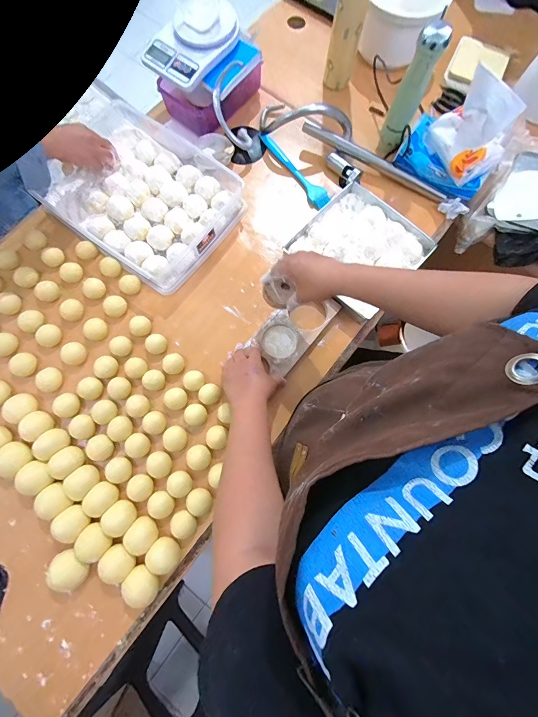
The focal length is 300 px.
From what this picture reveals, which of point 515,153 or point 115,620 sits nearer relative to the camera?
point 115,620

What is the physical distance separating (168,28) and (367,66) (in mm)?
473

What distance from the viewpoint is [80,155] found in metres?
0.572

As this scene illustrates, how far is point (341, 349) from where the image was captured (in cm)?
59.7

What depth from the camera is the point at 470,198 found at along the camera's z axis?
0.642 meters

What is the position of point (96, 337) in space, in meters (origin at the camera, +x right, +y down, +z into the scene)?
(-0.341, -0.042, 0.598)

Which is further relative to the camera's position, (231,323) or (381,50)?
(381,50)

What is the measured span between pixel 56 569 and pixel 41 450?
192 mm

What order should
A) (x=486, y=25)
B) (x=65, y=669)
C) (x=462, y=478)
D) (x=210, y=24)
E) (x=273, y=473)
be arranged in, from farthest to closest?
(x=486, y=25) > (x=210, y=24) > (x=65, y=669) > (x=273, y=473) > (x=462, y=478)

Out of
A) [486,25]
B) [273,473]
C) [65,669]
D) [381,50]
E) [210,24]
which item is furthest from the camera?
[486,25]

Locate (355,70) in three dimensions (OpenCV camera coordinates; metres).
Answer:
(0.215, -0.716, 0.749)

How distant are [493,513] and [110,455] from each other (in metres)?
0.570

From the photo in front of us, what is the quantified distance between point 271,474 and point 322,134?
27.96 inches

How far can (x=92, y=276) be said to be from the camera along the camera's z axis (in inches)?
24.66

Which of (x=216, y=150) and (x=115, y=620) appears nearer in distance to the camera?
(x=115, y=620)

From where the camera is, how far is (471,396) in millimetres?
185

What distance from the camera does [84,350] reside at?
592 millimetres

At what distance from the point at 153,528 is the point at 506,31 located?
1.474 m

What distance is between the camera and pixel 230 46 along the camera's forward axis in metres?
0.606

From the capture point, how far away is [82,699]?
470 mm

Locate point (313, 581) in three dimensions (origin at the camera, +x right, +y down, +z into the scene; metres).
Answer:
(0.024, 0.118, 0.160)

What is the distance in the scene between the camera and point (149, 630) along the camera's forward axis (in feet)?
2.833

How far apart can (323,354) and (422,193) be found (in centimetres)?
43.2
